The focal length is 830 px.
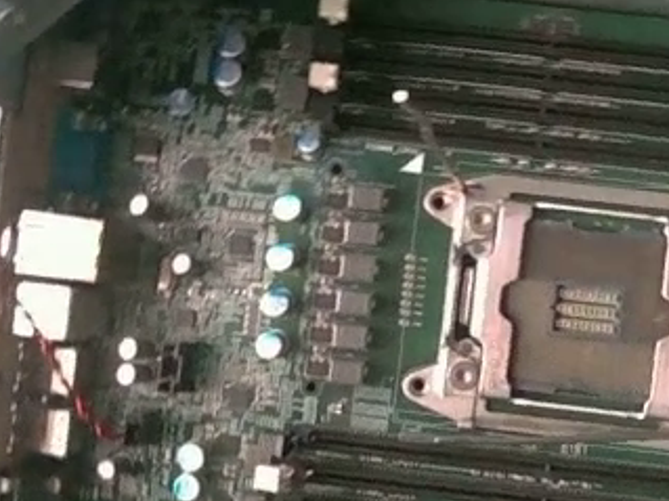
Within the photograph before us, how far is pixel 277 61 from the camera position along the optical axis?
0.259 metres

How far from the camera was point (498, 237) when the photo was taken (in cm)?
24.1

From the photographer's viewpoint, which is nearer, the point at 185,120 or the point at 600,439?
the point at 600,439

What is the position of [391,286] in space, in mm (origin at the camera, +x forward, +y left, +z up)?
(250, -17, -11)

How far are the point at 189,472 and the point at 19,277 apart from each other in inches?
2.92

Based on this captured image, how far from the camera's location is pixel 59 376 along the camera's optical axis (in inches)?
9.67

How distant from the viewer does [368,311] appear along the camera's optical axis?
244mm

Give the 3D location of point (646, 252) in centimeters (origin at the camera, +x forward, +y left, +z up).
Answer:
(23.8, -9.3, -0.1)

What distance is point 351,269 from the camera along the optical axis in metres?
0.246

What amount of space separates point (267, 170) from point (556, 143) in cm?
8.8

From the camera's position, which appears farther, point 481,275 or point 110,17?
point 110,17

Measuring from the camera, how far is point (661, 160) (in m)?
0.238

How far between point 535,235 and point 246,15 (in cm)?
11.2

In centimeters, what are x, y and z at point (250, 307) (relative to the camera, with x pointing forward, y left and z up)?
(25.6, 2.5, -1.8)

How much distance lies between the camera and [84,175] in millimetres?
260

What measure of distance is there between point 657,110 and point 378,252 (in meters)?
0.094

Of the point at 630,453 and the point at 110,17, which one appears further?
the point at 110,17

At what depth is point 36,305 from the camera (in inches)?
9.29

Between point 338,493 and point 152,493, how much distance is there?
0.058 metres

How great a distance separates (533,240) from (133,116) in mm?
129

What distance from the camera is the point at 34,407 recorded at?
24.8 centimetres
